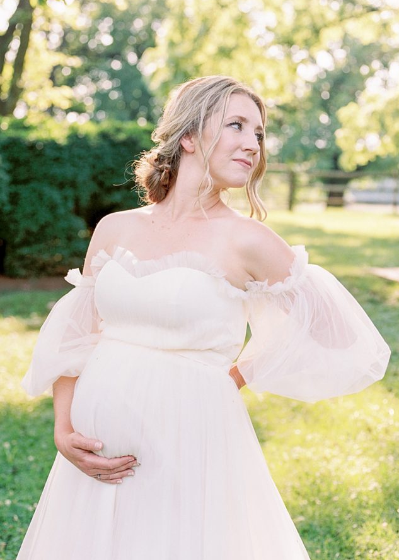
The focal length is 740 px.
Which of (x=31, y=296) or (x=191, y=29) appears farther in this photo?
(x=191, y=29)

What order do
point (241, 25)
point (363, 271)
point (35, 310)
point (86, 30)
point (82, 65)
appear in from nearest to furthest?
point (35, 310)
point (363, 271)
point (241, 25)
point (82, 65)
point (86, 30)

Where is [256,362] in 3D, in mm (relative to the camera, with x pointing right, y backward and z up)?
(186, -2407, -270)

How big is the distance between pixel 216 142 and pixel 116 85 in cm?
3534

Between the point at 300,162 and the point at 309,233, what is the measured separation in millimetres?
21817

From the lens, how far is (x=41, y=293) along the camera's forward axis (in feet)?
35.8

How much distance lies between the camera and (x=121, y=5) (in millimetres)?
20136

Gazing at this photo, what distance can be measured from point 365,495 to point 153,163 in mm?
2791

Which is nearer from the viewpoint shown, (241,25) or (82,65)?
(241,25)

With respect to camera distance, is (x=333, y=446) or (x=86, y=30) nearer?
(x=333, y=446)

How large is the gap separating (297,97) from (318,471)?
108 feet

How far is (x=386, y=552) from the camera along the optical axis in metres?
3.78

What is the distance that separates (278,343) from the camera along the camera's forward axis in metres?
2.40

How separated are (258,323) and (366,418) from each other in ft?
12.0

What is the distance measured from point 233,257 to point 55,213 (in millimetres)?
9590

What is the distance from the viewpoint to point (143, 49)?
35657mm

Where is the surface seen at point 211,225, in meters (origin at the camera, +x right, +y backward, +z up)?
(0.04, -2.33, 0.17)

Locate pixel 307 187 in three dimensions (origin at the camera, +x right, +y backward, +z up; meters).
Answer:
(4.58, -31.02, 3.91)

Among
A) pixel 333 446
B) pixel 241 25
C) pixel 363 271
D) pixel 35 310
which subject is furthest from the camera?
pixel 241 25

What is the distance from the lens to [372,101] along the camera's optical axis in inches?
637

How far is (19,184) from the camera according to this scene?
11.5 m

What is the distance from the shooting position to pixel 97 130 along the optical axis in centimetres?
1224

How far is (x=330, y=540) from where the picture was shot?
3884 mm
